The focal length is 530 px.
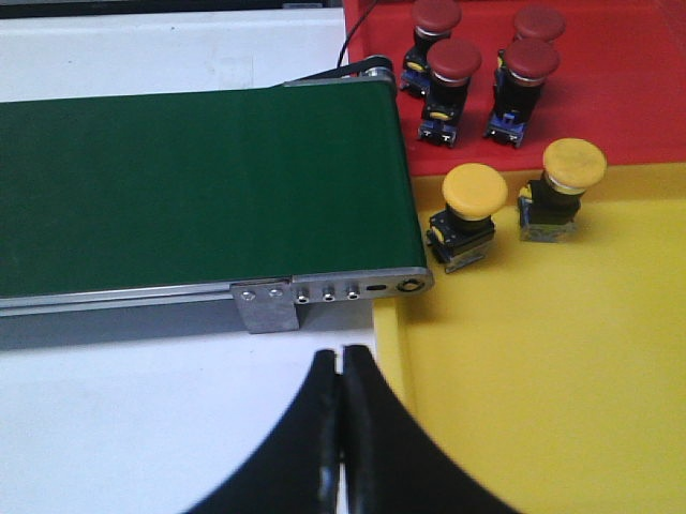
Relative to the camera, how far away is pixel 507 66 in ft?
1.23

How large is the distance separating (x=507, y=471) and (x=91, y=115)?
340 mm

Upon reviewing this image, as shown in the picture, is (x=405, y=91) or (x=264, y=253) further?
(x=405, y=91)

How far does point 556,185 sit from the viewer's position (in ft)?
1.07

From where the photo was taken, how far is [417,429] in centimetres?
8.1

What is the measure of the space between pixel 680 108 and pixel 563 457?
31.8 centimetres

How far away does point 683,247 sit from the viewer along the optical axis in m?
0.38

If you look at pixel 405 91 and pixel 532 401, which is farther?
pixel 405 91

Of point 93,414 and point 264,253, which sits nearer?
point 264,253

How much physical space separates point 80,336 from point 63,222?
0.08 metres

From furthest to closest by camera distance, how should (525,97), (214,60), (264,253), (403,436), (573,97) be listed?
(214,60) > (573,97) > (525,97) > (264,253) > (403,436)

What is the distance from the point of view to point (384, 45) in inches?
19.40

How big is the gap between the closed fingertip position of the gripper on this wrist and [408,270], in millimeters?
179

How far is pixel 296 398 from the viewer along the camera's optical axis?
91mm

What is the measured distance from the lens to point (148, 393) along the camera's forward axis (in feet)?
1.08

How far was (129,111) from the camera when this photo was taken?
353 millimetres

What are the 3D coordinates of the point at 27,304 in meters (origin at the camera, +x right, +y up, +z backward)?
(-0.168, -0.032, -0.287)

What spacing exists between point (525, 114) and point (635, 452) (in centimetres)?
23.9

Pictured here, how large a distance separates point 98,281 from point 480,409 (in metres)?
0.23

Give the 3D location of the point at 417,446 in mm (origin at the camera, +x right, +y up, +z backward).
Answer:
(11, -29, -76)

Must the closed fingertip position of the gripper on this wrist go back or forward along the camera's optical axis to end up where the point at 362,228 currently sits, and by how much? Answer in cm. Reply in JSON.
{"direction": "forward", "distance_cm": 19.0}

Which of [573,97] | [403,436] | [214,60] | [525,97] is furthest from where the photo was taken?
[214,60]

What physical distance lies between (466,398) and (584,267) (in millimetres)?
130

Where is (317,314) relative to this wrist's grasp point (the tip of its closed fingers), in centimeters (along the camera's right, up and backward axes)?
(-1.8, -1.5, -24.0)

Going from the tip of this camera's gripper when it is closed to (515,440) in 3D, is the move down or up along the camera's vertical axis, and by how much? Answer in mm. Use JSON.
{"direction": "down", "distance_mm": 82}

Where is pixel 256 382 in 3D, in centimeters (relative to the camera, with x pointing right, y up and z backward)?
(-5.2, -8.7, -33.3)

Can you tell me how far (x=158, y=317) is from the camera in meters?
0.36
